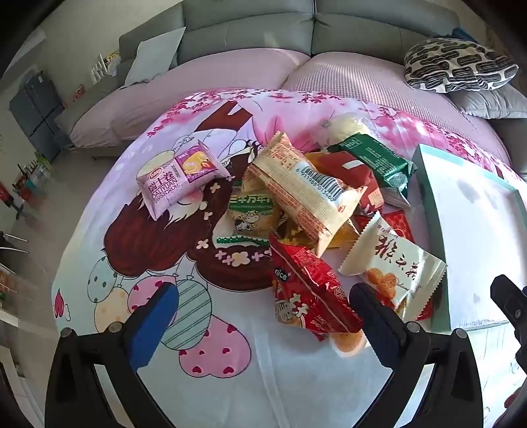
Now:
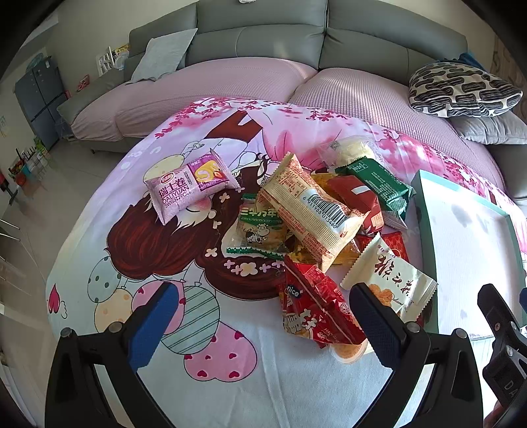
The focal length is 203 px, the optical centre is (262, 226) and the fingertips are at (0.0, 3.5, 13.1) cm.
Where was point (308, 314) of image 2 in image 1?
[298, 299]
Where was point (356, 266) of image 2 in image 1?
[355, 249]
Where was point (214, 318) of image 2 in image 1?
[206, 311]
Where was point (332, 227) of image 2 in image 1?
[329, 200]
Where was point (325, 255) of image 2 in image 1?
[322, 232]
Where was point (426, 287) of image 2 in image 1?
[434, 269]
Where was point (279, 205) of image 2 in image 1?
[269, 179]
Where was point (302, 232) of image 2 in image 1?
[296, 207]
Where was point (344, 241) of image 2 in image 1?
[341, 217]
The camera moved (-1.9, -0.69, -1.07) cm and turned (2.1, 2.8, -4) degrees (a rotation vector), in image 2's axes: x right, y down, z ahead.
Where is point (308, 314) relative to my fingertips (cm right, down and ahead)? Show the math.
In image 1: (298, 299)
Lens distortion: too large to triangulate
Depth by eye: about 12.2 cm
Right of the camera: about 3.0 cm
Down from the camera: about 5.8 cm
From the fingertips = (right, down, depth) - fingertips = (3.0, 5.8, 12.2) - (0.0, 3.5, 13.1) = (3.0, 2.3, -0.9) cm
Between the fingers? no
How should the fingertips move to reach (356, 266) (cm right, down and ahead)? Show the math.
In image 1: (355, 249)
Lens distortion: too large to triangulate
Depth by eye: about 17.8 cm
Right of the camera: about 9.1 cm
Down from the camera: about 3.8 cm
From the fingertips = (right, down, depth) - fingertips = (9.1, 3.8, 17.8) - (0.0, 3.5, 13.1) = (9.1, 0.3, 4.7) cm
Between the fingers? no
